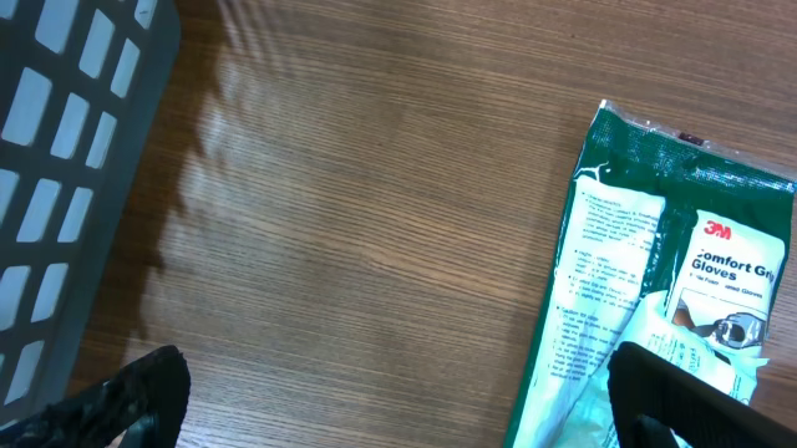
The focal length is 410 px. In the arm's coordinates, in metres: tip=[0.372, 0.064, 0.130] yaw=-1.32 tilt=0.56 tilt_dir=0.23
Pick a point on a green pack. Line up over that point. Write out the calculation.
Green pack: at (676, 217)
Where the gripper would land: (390, 308)
Gap right in the picture ≈ 0.165 m
Gap up in the picture ≈ 0.054 m
Picture right, in the arm's axes = (cos(yaw), sin(yaw)) = (cos(-1.32), sin(-1.32)) = (0.248, -0.969)
Picture up, in the arm's axes = (-sin(yaw), cos(yaw)) = (0.969, 0.248)
Move = gap right · picture right + gap up · picture up = 0.165 · (0.248, -0.969) + 0.054 · (0.969, 0.248) = (0.093, -0.146) m
Goal = tip + move = (0.372, 0.064) + (0.093, -0.146) = (0.465, -0.082) m
Length of the move = √(0.093² + (-0.146)²) = 0.173 m
Lined up before the move (within 0.02 m)? 0.173 ≥ 0.02, so no
